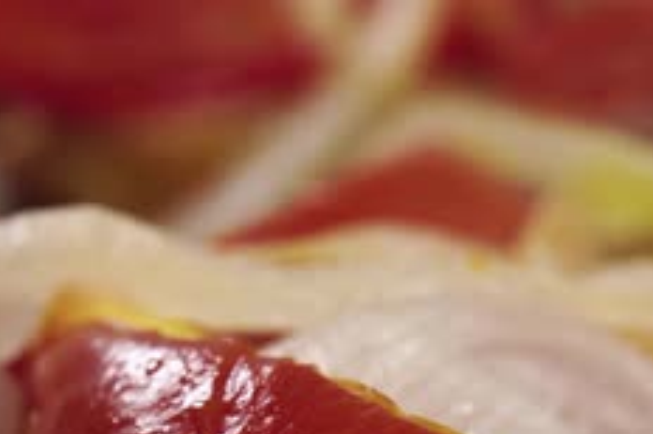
Prompt: checking depth order, the tomato wedge seen at (406, 201) or the translucent onion slice seen at (164, 286) nearer the camera?
A) the tomato wedge
B) the translucent onion slice
Response: B)

